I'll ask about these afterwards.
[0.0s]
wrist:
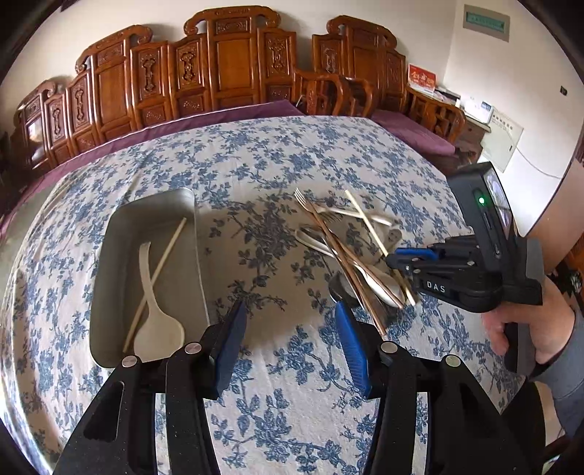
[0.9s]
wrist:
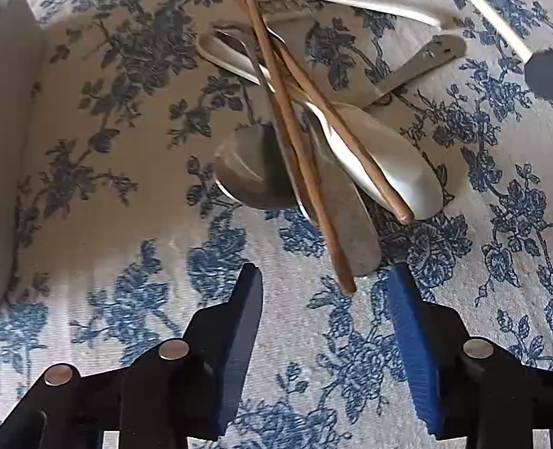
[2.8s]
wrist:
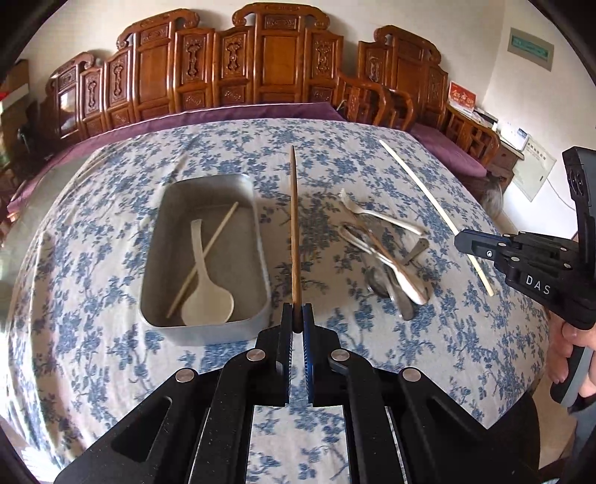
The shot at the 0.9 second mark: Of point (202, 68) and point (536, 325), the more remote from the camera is point (202, 68).
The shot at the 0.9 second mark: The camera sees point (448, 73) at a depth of nineteen centimetres.
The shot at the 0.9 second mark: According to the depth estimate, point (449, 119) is eighteen centimetres from the camera.
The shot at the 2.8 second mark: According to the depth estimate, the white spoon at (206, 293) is twenty-three centimetres from the camera.
